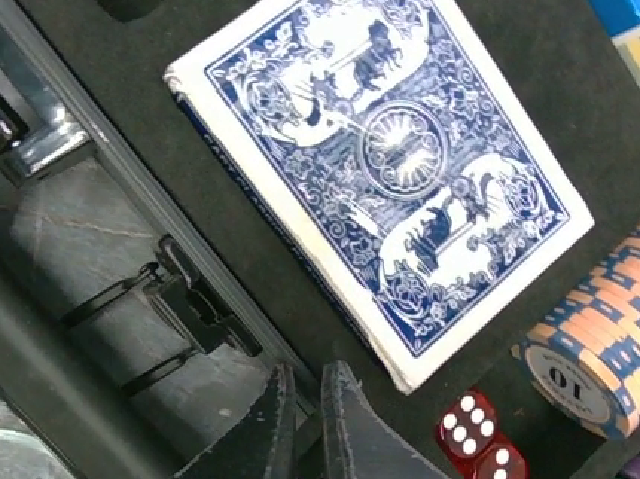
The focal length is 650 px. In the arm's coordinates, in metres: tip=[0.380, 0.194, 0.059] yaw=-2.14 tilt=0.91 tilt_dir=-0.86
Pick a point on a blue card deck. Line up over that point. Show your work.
Blue card deck: pixel (346, 95)
Where the gripper would land: (255, 351)
Offset right in the picture ≈ 0.005 m
Offset up in the picture ≈ 0.061 m
Picture right, in the arm's axes = (cos(yaw), sin(yaw)) = (cos(-2.14), sin(-2.14)) = (-0.539, -0.842)
Picture up, in the arm's axes = (-sin(yaw), cos(yaw)) = (0.842, -0.539)
Move = offset right * picture right + offset up * picture up = 0.005 * (-0.539, -0.842) + 0.061 * (0.842, -0.539) = (0.049, -0.037) m
New position = tip + move = (0.380, 0.194) + (0.049, -0.037) = (0.429, 0.157) m
Length of the move = sqrt(0.049^2 + (-0.037)^2) = 0.061 m
Already lined up (within 0.02 m)? 0.061 >= 0.02, so no
